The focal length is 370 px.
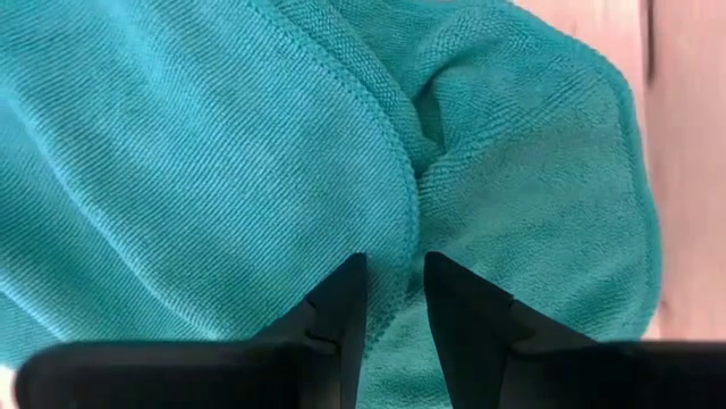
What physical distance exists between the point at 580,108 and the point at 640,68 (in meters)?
0.029

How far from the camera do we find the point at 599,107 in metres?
0.097

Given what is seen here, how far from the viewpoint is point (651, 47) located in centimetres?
10.5

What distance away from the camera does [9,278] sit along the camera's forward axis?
109mm

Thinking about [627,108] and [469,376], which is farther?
[627,108]

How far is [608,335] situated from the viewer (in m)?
0.109

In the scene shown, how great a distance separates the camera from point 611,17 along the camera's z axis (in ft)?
0.346

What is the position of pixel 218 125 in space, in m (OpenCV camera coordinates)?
(-0.040, -0.023, 0.100)

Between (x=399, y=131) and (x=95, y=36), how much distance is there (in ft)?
0.298

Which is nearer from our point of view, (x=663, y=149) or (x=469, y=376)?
(x=469, y=376)

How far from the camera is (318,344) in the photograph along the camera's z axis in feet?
0.183

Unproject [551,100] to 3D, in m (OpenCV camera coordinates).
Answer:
(0.049, -0.028, 0.096)

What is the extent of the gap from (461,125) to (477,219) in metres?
0.027

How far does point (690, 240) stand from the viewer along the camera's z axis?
0.111 m

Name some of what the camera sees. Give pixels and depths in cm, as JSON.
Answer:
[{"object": "towel", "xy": [396, 216], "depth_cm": 10.1}]

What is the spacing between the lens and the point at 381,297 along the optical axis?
0.106m

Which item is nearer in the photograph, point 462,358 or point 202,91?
point 462,358

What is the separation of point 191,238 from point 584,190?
115 millimetres
